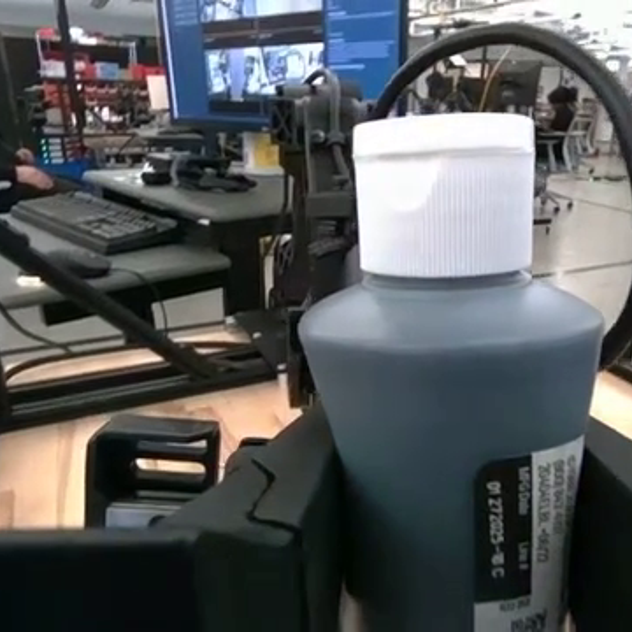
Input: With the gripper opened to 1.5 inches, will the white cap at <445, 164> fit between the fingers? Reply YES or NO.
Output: YES.
